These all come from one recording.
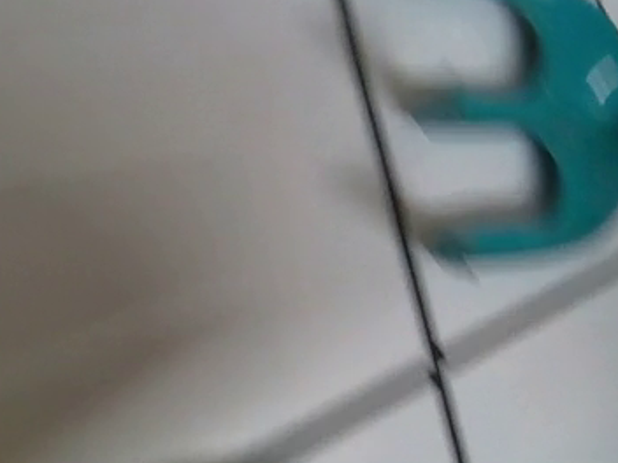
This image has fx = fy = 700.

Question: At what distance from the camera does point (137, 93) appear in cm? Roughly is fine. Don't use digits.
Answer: twelve centimetres

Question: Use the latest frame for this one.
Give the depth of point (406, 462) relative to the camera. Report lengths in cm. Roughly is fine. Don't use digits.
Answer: fifteen centimetres

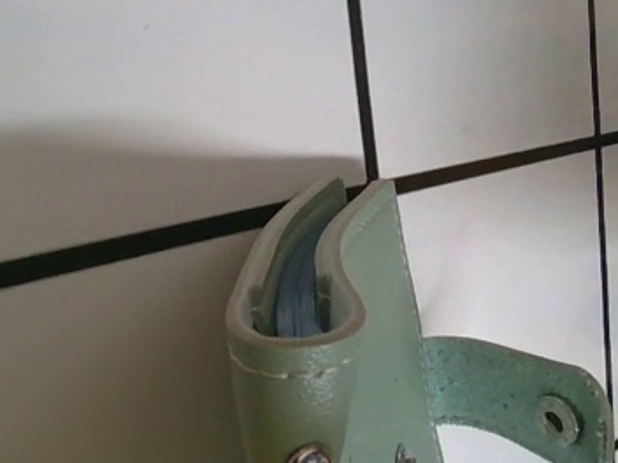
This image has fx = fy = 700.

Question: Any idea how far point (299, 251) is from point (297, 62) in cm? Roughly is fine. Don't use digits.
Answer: four centimetres

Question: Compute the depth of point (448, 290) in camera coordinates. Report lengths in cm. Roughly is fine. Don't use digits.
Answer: seventeen centimetres

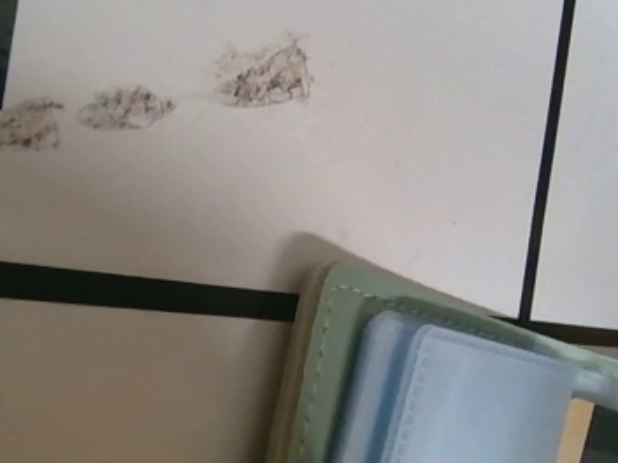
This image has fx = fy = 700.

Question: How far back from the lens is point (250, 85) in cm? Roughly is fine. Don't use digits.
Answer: nine centimetres

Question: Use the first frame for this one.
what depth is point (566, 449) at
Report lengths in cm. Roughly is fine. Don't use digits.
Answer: eighteen centimetres

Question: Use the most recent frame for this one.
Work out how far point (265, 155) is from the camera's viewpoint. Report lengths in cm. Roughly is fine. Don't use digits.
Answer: nine centimetres

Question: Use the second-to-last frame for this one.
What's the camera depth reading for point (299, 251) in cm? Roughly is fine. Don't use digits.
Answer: eleven centimetres

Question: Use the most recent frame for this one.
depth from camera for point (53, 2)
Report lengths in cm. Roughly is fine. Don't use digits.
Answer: seven centimetres

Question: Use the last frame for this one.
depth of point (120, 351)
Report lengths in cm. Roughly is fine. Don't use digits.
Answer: eight centimetres

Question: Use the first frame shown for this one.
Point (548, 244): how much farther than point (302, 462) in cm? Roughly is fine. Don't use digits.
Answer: four centimetres

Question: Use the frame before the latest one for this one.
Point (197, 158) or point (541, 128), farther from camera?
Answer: point (541, 128)

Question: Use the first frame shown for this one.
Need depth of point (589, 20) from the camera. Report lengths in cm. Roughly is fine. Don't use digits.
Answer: nineteen centimetres

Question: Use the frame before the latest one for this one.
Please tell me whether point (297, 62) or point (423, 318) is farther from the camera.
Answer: point (423, 318)

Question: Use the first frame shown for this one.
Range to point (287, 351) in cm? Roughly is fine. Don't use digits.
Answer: thirteen centimetres

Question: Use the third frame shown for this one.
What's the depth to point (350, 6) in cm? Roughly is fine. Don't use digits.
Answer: ten centimetres

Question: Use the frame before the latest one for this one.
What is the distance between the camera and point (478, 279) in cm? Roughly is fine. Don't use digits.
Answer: seventeen centimetres

